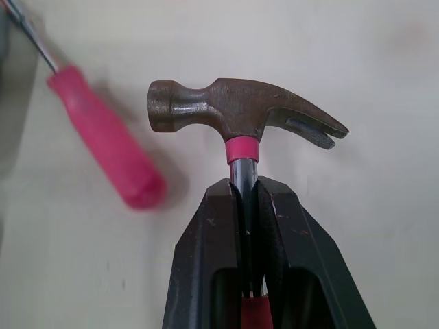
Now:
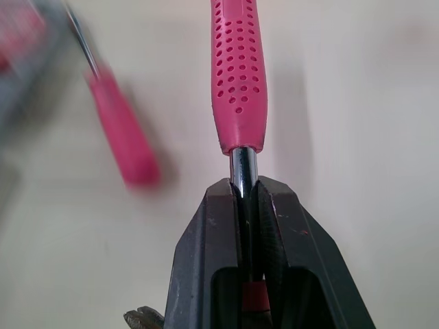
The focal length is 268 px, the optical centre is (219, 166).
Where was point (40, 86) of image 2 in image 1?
out of view
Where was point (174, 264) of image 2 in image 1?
on the gripper
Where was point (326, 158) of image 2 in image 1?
[355, 101]
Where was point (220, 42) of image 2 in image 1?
moved
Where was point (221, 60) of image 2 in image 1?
moved
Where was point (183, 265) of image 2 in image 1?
on the gripper
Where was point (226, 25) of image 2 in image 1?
out of view
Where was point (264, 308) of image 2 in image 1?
on the gripper
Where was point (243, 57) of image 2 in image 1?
out of view
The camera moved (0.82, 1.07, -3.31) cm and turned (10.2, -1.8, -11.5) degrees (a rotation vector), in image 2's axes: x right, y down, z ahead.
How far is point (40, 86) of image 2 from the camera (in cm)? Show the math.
Same point in image 1: out of view, so can't triangulate
Estimated depth ~ 17.5 cm
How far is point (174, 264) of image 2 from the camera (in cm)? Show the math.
Same point in image 1: it moves with the camera, so can't triangulate
Estimated depth ~ 6.2 cm
